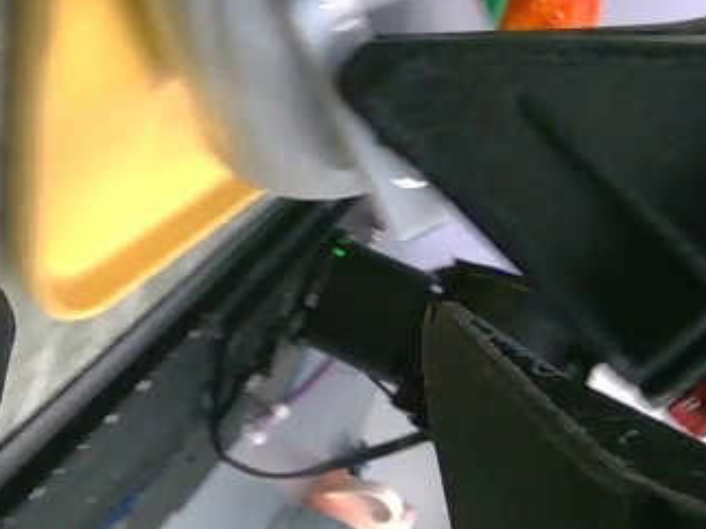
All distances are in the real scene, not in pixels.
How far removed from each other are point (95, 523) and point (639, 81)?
0.274 meters

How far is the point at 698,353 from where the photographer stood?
15.7cm

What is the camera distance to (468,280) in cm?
42.9

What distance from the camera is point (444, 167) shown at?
16.4 centimetres

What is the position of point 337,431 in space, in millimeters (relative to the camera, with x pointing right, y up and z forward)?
(-15, -143, 748)

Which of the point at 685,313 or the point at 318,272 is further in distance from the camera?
the point at 318,272

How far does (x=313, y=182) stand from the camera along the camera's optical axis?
0.196m

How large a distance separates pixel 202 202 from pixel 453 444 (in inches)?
7.44

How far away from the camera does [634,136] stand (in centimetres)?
15.7

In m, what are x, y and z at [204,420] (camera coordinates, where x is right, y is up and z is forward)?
(-0.071, -0.074, 0.407)

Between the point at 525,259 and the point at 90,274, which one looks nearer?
the point at 525,259

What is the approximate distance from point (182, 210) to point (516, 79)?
0.158 metres

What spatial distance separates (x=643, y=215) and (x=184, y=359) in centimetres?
23.7

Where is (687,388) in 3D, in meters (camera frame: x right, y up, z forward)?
(0.058, -0.021, 0.158)

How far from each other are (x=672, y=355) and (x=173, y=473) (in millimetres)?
284

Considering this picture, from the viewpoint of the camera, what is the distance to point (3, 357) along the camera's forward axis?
0.471 ft

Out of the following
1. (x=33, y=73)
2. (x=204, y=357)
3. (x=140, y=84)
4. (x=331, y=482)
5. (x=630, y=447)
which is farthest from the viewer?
(x=331, y=482)

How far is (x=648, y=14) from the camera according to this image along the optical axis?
610mm

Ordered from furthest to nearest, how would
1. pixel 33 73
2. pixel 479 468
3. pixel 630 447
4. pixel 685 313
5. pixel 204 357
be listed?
1. pixel 204 357
2. pixel 33 73
3. pixel 685 313
4. pixel 479 468
5. pixel 630 447

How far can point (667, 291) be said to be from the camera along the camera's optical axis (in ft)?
0.528

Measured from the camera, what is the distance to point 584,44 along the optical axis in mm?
155

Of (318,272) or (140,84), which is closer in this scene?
(140,84)

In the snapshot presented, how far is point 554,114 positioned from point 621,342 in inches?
1.69
